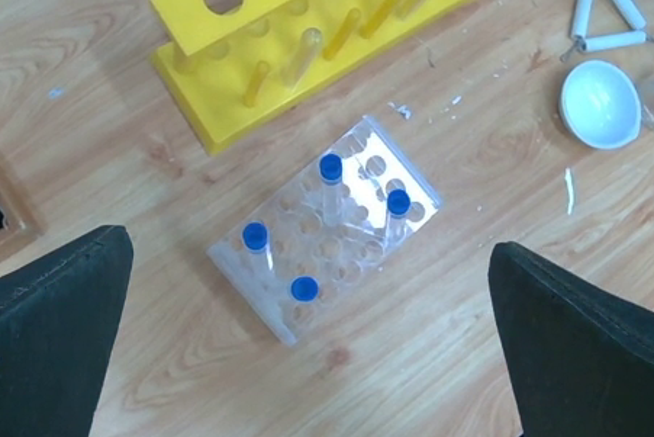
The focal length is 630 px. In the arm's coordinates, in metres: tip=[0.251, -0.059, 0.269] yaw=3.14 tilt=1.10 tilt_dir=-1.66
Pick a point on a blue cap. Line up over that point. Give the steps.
Blue cap: at (305, 289)
Going straight down, the gripper lands at: (242, 285)
Error right in the image ≈ 0.029 m
Error up in the image ≈ -0.004 m
Image right, in the arm's axes = (cos(yaw), sin(yaw)) = (cos(3.14), sin(3.14)) = (-1.000, 0.002)
Image up, in the arm's axes = (-sin(yaw), cos(yaw)) = (-0.002, -1.000)
Move = error right * image right + error up * image up = 0.029 * (-1.000, 0.002) + (-0.004) * (-0.002, -1.000) = (-0.029, 0.004) m
Target = tip + move = (0.251, -0.059) + (-0.029, 0.004) = (0.222, -0.055) m
Length of the move = sqrt((-0.029)^2 + 0.004^2) = 0.029 m
Lined up already (within 0.02 m)? 0.029 >= 0.02, so no
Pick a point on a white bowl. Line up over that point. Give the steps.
White bowl: at (599, 100)
Going straight down, the gripper lands at: (242, 285)
Error right in the image ≈ 0.254 m
Error up in the image ≈ 0.138 m
Image right, in the arm's axes = (cos(yaw), sin(yaw)) = (cos(3.14), sin(3.14)) = (-1.000, 0.002)
Image up, in the arm's axes = (-sin(yaw), cos(yaw)) = (-0.002, -1.000)
Move = error right * image right + error up * image up = 0.254 * (-1.000, 0.002) + 0.138 * (-0.002, -1.000) = (-0.254, -0.137) m
Target = tip + move = (0.251, -0.059) + (-0.254, -0.137) = (-0.003, -0.196) m
Length of the move = sqrt((-0.254)^2 + (-0.137)^2) = 0.289 m
Lined up already (within 0.02 m)? 0.289 >= 0.02, so no
